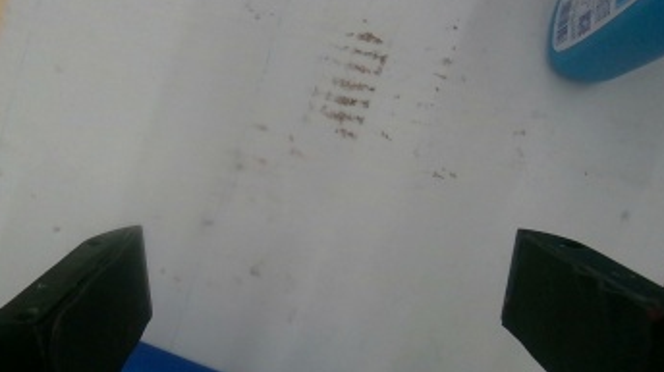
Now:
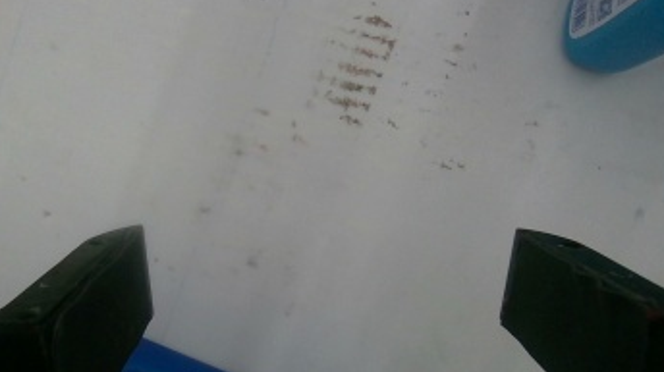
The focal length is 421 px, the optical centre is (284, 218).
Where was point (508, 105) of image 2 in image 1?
[497, 115]
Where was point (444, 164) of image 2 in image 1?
[437, 174]
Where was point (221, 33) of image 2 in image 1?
[219, 52]
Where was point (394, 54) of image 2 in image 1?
[386, 69]
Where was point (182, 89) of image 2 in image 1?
[183, 107]
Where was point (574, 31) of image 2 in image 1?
[557, 45]
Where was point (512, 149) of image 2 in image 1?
[501, 157]
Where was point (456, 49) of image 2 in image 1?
[445, 62]
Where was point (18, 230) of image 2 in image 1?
[29, 245]
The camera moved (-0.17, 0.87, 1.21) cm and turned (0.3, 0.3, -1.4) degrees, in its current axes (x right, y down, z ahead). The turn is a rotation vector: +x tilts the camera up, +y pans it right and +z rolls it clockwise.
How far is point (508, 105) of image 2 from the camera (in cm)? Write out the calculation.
In image 1: (497, 115)
Lens distortion: small
With the camera's turn undone = (497, 115) rotated by (-0.3, -0.3, 1.4) degrees = (496, 123)
Disparity in y = 123 - 105 = 18 px
Pixels from centre = 123 - 218 = -95 px
Depth = (focal length * move down - pixels from centre * move ahead) / disparity = (421 * 0.87 - (-95) * 1.21) / 18 = (366.27 - (-114.95)) / 18 = 481.22 / 18 = 26.7 cm
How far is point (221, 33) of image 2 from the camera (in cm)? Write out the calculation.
In image 1: (219, 52)
Lens distortion: small
With the camera's turn undone = (219, 52) rotated by (-0.3, -0.3, 1.4) degrees = (221, 53)
Disparity in y = 53 - 33 = 20 px
Pixels from centre = 53 - 218 = -165 px
Depth = (focal length * move down - pixels from centre * move ahead) / disparity = (421 * 0.87 - (-165) * 1.21) / 20 = (366.27 - (-199.65)) / 20 = 565.92 / 20 = 28.3 cm
